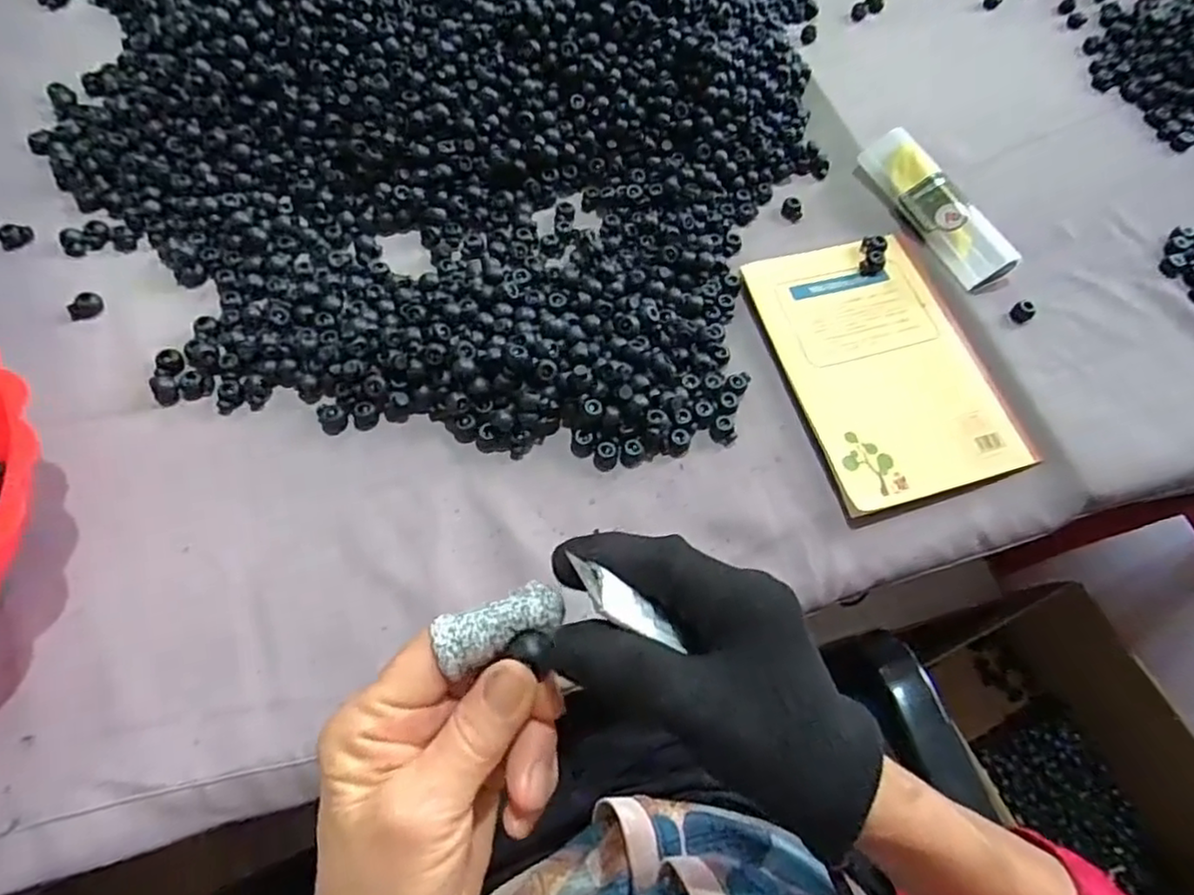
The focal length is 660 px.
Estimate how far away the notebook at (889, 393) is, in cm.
47.5
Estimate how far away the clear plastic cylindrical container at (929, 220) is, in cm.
53.0
